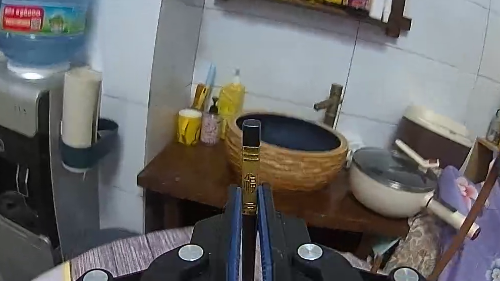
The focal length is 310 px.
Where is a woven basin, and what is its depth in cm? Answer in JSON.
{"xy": [302, 156], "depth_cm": 77.7}
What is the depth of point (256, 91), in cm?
118.0
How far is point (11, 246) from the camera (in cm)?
66.5
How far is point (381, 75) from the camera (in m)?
1.115
